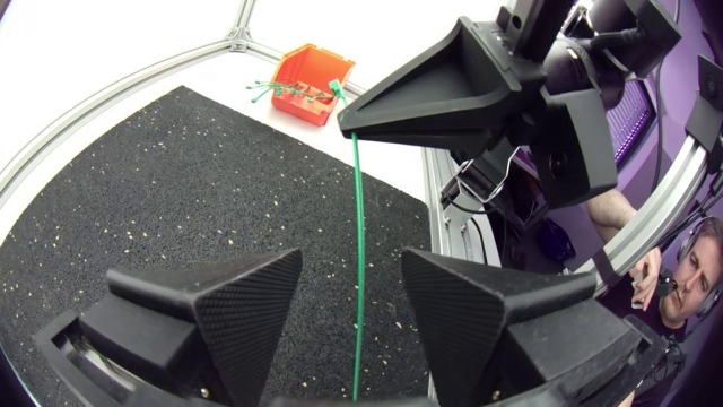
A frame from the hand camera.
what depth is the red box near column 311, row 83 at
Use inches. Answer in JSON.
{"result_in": 26.4}
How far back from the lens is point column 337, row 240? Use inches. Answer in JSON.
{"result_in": 13.8}
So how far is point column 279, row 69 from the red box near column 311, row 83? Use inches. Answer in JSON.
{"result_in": 8.1}
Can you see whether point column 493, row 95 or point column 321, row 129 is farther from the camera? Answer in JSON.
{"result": "point column 321, row 129"}
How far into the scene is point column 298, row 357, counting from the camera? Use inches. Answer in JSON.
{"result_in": 8.5}
